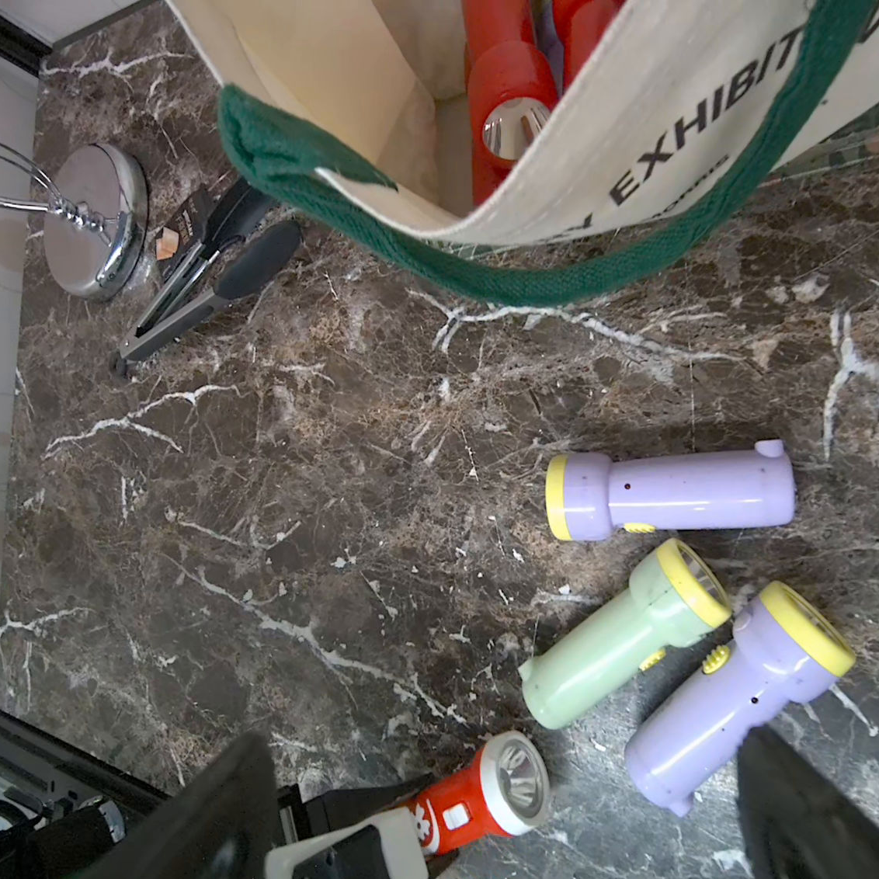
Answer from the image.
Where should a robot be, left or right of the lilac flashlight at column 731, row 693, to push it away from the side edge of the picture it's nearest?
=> Right
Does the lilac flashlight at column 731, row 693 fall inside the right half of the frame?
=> Yes
